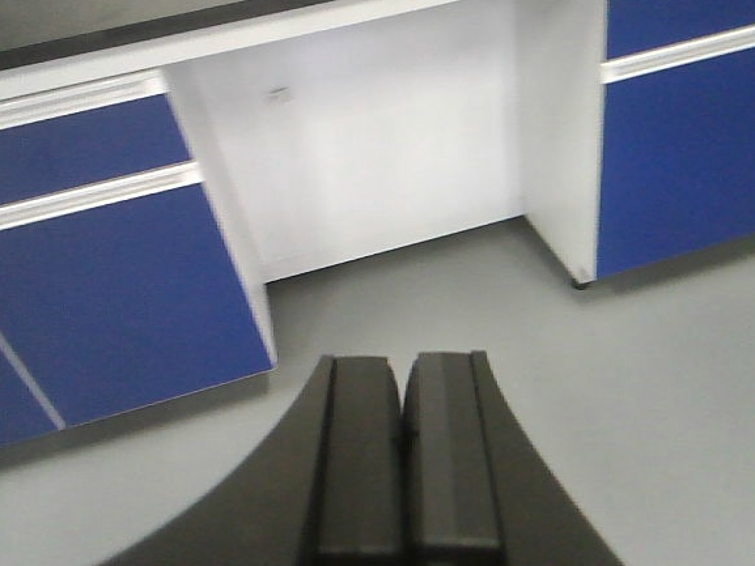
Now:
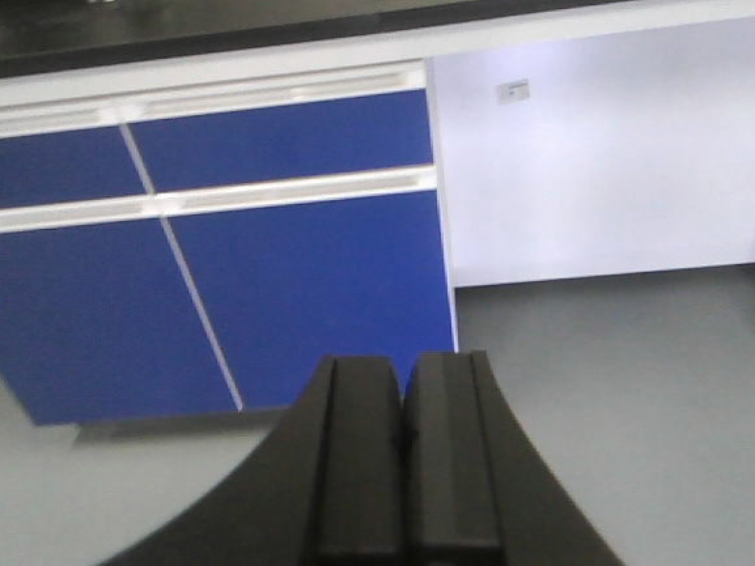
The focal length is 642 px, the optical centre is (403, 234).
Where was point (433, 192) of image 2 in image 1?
[200, 185]
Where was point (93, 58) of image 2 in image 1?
out of view
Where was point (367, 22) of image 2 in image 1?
[95, 38]
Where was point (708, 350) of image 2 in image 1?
[482, 294]
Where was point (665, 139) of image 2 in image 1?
[416, 121]
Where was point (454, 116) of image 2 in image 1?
[228, 123]
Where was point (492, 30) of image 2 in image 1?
[213, 35]
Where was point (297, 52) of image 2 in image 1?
[35, 72]
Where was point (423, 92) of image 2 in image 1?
[165, 96]
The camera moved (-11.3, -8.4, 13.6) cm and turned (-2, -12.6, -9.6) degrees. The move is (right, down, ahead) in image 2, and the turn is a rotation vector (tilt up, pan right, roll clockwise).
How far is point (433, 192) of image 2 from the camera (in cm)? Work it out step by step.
In image 1: (200, 185)
Lens distortion: small
Corrected for the turn = (200, 185) rotated by (2, 12.6, 9.6) degrees = (359, 144)
Disparity in x = 359 - 433 = -74 px
Pixels from centre = 359 - 403 = -44 px
Depth = (focal length * move right - pixels from centre * move ahead) / disparity = (642 * (-11.3) - (-44) * 13.6) / (-74) = (-7254.6 - (-598.4)) / (-74) = -6656.2 / (-74) = 89.9 cm
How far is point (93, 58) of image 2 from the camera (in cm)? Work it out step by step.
In image 1: out of view, so can't triangulate
Depth by eye: about 78.4 cm
